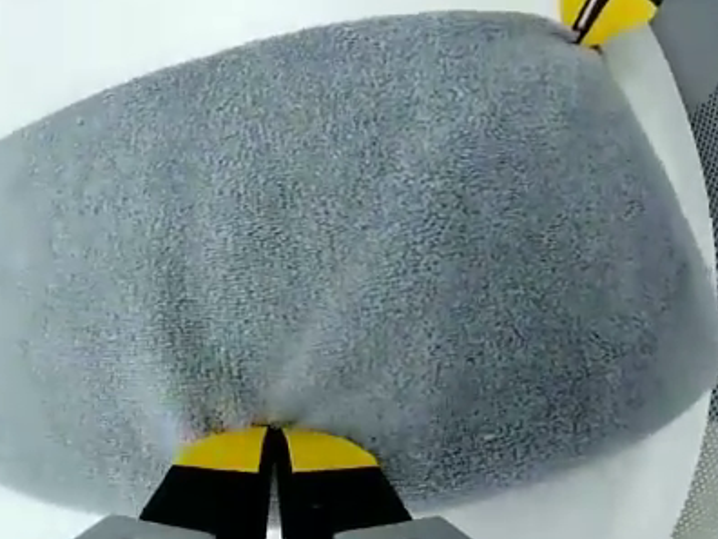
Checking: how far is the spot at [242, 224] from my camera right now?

approx. 12.2 cm

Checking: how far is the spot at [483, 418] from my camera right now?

approx. 11.0 cm

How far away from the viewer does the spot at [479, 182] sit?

approx. 12.1 cm

